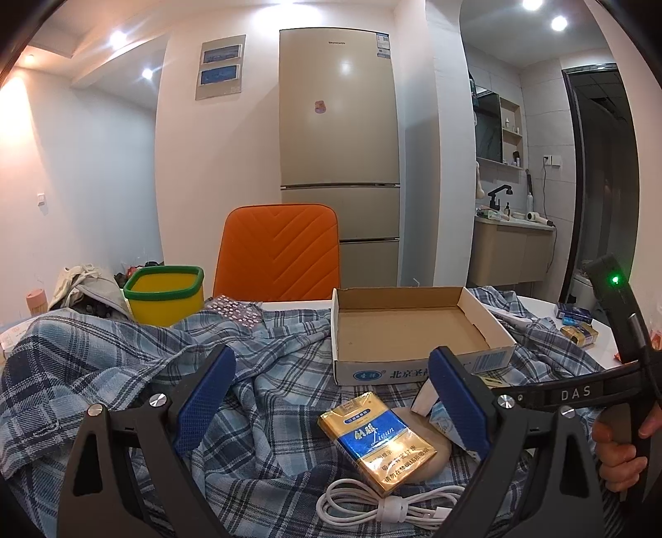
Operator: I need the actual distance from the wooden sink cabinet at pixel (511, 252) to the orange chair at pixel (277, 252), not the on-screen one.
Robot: That's roughly 141.8 cm.
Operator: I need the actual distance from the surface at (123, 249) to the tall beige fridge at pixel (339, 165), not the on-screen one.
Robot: That's roughly 291.7 cm.
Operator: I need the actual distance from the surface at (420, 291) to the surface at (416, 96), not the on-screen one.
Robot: That's roughly 137.9 cm.
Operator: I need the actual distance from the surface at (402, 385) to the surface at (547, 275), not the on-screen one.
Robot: That's roughly 201.2 cm.
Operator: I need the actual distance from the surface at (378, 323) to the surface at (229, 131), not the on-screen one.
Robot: That's roughly 151.7 cm.
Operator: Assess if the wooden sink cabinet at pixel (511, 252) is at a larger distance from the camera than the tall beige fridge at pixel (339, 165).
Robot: yes
